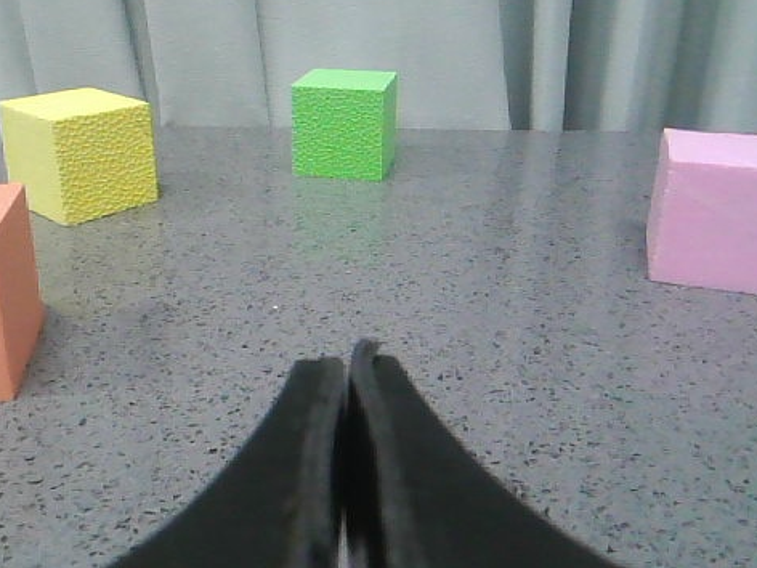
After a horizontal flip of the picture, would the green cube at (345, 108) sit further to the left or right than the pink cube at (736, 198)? right
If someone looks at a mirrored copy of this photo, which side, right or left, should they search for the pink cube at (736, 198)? left
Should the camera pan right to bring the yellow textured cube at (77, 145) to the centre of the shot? no
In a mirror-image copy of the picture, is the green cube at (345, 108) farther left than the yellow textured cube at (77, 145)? yes
